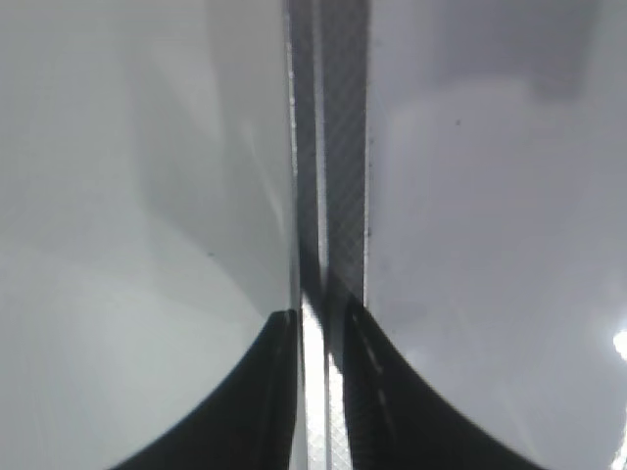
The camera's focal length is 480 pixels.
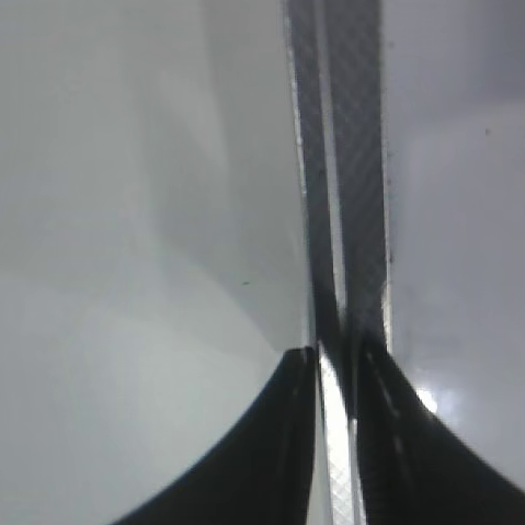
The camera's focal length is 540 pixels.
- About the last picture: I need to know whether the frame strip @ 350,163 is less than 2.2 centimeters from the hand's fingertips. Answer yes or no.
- No.
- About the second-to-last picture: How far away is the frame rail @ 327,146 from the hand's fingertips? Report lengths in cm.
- 5.3 centimeters away.
